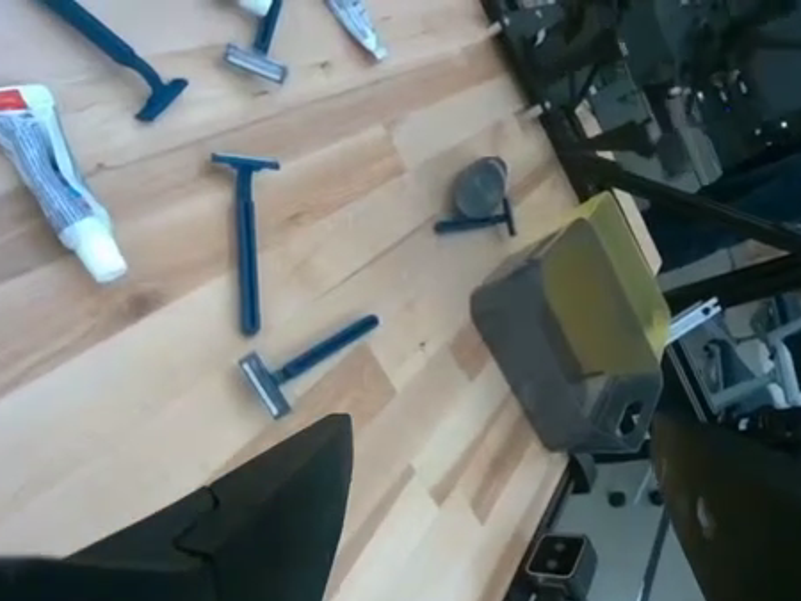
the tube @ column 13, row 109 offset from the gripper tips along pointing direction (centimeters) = 19
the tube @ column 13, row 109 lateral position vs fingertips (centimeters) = left: 22
